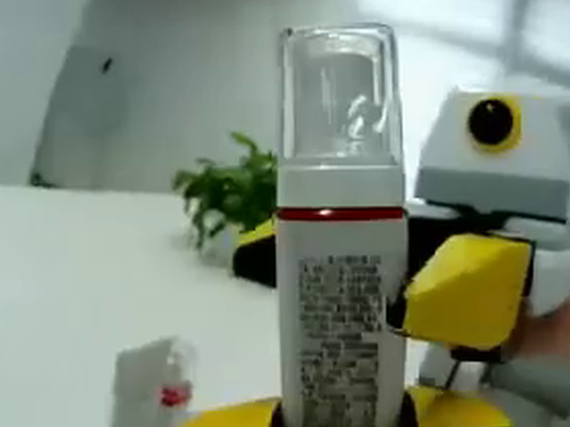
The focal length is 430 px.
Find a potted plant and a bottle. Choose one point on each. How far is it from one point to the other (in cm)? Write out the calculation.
Potted plant: pixel (233, 197), depth ≈ 109.0 cm
Bottle: pixel (342, 229), depth ≈ 8.8 cm
Difference across the image ≈ 20.7 cm
Depth difference = 109.0 - 8.8 = 100.2 cm
Distance = √(difference across the image² + depth difference²) = √(20.7² + 100.2²) = 102.3 cm
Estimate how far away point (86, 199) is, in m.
1.291
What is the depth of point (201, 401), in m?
0.535
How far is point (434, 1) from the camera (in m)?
2.495
